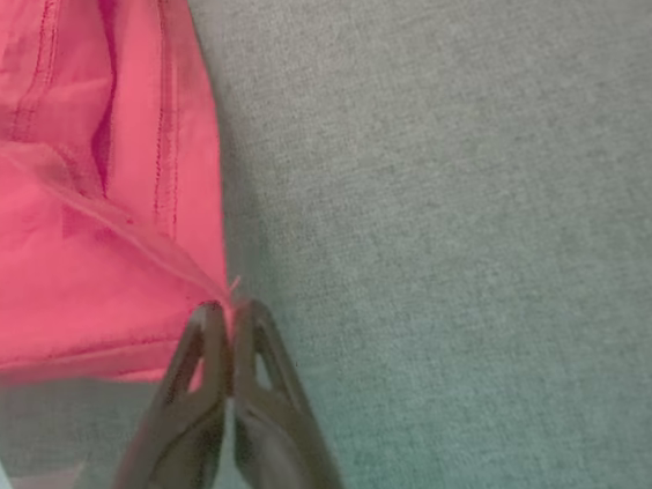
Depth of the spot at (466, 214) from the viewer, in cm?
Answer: 17.2 cm.
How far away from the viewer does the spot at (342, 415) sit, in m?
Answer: 0.156 m.
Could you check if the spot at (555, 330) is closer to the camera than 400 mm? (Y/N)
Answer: Y.
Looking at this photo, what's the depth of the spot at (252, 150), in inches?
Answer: 7.6 in.
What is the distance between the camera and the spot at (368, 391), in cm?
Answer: 15.7 cm.
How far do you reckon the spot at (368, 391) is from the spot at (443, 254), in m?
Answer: 0.044 m.
